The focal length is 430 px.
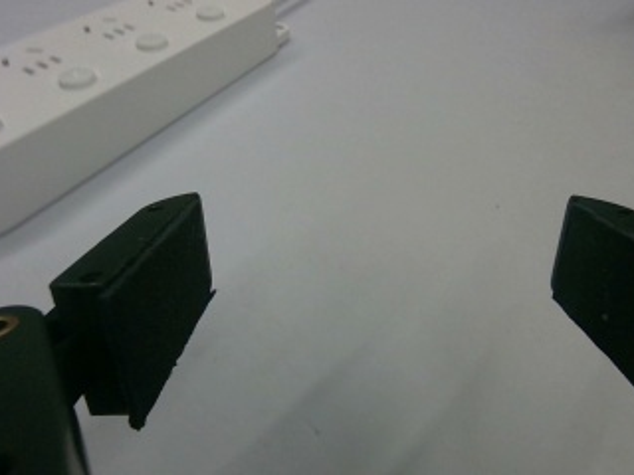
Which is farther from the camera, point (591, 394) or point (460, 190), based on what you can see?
point (460, 190)

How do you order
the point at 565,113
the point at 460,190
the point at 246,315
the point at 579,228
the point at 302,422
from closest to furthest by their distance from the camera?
the point at 579,228
the point at 302,422
the point at 246,315
the point at 460,190
the point at 565,113

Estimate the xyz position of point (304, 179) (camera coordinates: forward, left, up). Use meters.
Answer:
(0.197, 0.006, 0.027)

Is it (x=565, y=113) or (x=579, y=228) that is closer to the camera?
(x=579, y=228)

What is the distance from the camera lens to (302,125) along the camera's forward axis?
225 millimetres

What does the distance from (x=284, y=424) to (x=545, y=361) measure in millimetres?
86

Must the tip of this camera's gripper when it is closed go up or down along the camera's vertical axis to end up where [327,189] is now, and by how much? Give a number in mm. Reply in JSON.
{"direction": "up", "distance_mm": 24}

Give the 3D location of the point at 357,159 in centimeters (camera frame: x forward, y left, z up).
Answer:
(20.7, -2.0, 3.8)

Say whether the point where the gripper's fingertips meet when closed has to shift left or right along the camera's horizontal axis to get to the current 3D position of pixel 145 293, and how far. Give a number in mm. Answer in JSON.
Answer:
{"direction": "left", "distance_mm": 48}

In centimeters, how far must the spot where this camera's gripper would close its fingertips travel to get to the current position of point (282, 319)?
5.5

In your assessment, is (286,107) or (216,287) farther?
(286,107)

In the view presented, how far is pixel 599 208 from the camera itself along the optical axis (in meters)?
0.085

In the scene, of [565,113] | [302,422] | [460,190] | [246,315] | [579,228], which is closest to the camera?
[579,228]

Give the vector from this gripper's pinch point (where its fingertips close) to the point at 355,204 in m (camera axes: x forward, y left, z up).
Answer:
(0.075, 0.002, 0.016)

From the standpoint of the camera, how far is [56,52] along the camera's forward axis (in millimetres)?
204

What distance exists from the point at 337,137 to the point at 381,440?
146 mm

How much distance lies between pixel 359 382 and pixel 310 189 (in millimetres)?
91

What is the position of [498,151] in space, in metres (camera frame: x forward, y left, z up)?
(0.211, -0.092, 0.044)

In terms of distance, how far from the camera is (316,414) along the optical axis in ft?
0.414

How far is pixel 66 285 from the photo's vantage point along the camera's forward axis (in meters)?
0.068

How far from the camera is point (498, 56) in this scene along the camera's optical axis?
282 mm

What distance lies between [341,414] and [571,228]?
0.081 metres

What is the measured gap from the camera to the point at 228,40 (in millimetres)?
234

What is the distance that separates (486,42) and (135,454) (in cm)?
31.4

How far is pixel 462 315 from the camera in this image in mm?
148

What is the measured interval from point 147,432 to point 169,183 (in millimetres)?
107

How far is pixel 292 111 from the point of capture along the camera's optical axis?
234 mm
